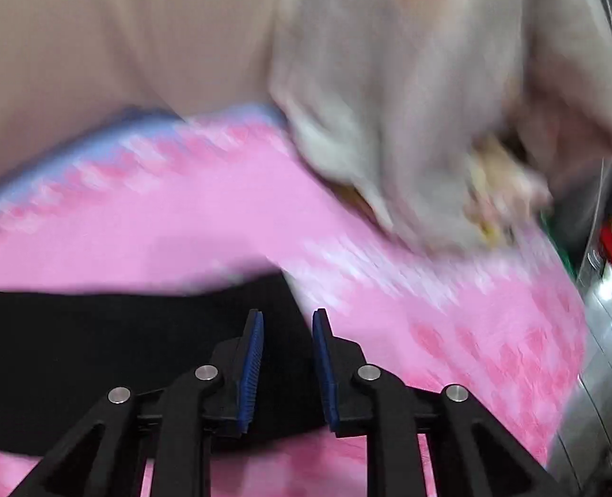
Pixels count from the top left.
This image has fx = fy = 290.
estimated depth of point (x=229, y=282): 0.219 metres
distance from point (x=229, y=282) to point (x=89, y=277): 0.140 metres
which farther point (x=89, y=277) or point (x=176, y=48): Point (x=176, y=48)
